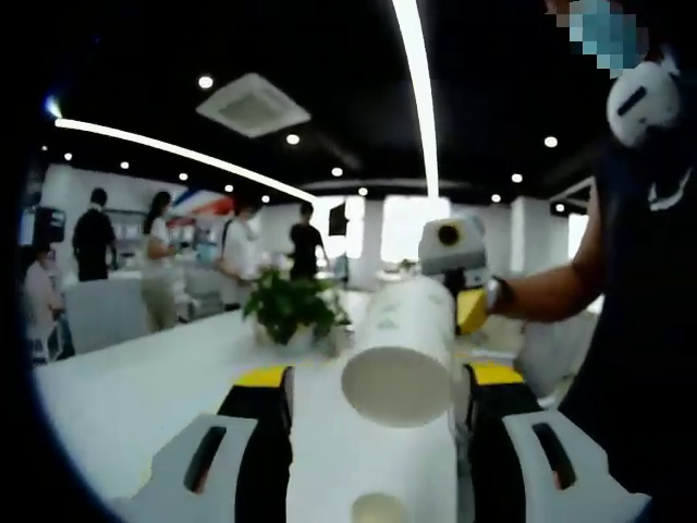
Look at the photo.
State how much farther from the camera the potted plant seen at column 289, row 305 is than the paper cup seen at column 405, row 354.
24.6 inches
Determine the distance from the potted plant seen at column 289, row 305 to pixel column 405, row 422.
26.8 inches
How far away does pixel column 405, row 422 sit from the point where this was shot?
3.9 inches
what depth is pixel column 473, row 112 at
84.2 inches
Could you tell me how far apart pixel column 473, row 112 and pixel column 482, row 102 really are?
9.9 inches
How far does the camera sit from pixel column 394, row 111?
94.8 inches
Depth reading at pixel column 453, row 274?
10.0 inches
